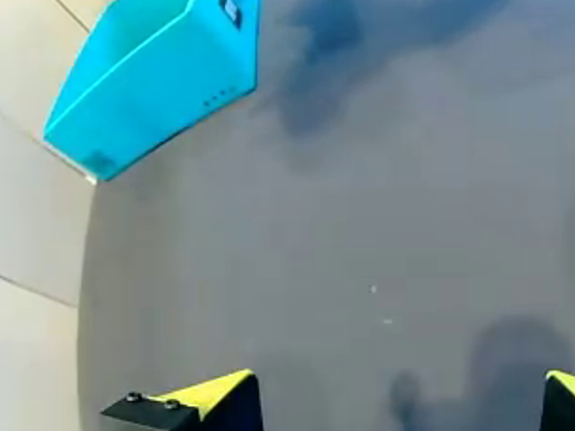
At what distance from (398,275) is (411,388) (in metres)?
0.086

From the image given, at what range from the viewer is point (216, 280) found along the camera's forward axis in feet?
1.265

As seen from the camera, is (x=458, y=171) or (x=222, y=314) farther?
(x=222, y=314)

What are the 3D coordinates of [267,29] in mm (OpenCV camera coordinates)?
(-43, -272, 551)

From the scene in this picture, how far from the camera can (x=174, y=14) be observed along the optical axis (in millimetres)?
737

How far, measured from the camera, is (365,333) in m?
0.284

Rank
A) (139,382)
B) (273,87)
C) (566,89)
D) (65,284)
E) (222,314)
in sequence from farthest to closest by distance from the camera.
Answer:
(65,284) → (273,87) → (139,382) → (222,314) → (566,89)

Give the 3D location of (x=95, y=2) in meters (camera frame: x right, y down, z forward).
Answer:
(-1.293, -1.270, 2.037)

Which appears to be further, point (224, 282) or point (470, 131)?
point (224, 282)

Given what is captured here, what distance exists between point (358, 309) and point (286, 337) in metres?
0.067

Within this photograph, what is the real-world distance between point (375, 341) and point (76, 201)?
2.001 m

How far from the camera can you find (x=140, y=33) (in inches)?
30.01

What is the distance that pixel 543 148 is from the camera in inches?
10.47

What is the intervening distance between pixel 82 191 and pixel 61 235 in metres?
0.379

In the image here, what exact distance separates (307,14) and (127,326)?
0.464m

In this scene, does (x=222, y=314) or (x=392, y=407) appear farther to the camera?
(x=222, y=314)

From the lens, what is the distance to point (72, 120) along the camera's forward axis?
0.483 metres

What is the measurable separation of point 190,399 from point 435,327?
0.211 meters

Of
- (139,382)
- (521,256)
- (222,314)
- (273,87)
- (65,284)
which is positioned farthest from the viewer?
(65,284)

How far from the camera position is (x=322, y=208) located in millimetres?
353

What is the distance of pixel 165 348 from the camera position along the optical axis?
15.30 inches

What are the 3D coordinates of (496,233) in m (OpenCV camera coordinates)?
(0.150, 0.013, 0.261)

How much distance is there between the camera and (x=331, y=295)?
12.29 inches
